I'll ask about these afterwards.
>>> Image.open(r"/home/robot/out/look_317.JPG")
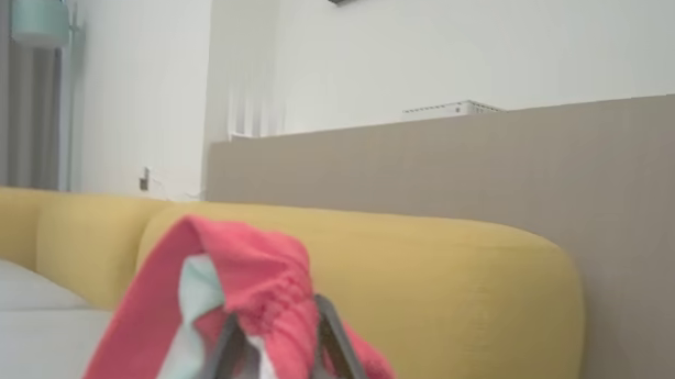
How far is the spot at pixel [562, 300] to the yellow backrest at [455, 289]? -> 0.6 feet
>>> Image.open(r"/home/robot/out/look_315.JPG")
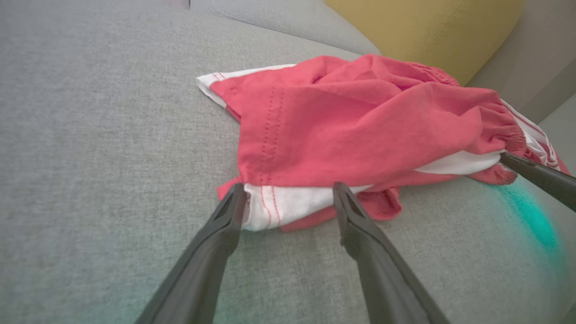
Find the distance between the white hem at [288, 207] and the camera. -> Approximately 0.4 feet.
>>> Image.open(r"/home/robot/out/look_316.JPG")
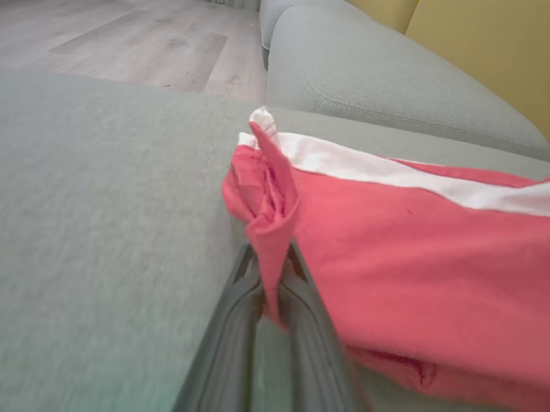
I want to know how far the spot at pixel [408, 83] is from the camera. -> The camera is 1.8 feet from the spot at pixel [408, 83].
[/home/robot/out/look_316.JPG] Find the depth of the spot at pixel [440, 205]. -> The camera is 0.5 feet from the spot at pixel [440, 205].
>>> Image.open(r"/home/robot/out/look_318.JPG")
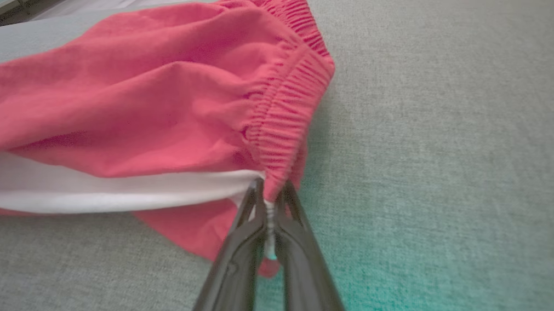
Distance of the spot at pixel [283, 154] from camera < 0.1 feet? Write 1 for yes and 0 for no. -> 0
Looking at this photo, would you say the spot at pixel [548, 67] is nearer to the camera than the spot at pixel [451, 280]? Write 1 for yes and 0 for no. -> 0
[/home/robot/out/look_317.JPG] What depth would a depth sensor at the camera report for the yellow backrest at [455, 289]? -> The camera is 2.4 feet from the yellow backrest at [455, 289].
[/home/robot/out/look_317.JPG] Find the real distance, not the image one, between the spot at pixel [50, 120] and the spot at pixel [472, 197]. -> It's about 9.9 feet.
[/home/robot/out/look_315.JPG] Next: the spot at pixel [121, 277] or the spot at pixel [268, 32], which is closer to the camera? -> That's the spot at pixel [121, 277].
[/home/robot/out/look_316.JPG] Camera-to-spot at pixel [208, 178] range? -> About 0.6 feet.
